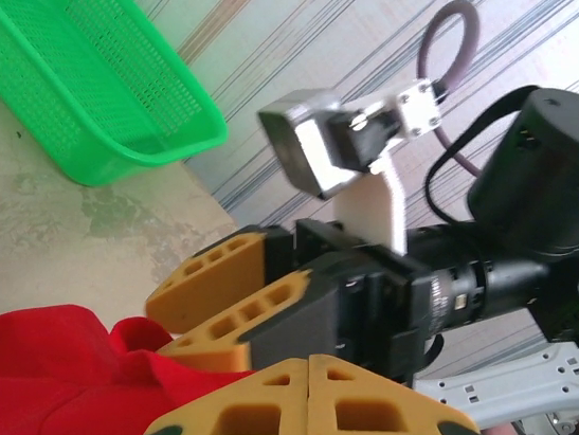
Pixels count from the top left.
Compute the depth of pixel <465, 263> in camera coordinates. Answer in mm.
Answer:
The camera is separated from pixel <465, 263> by 196 mm.
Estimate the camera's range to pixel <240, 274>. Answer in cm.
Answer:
In camera coordinates, pixel <240, 274> has a depth of 20.1 cm.
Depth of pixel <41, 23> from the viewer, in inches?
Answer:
Pixel <41, 23> appears at a camera distance of 22.8 in.
